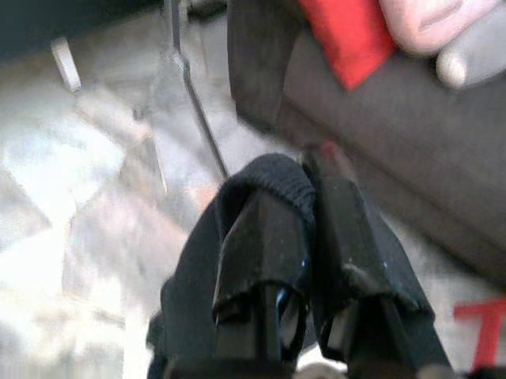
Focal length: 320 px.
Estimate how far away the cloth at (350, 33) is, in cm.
56.2
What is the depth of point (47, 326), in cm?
65.6
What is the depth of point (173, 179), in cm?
89.8
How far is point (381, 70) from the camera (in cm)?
61.7
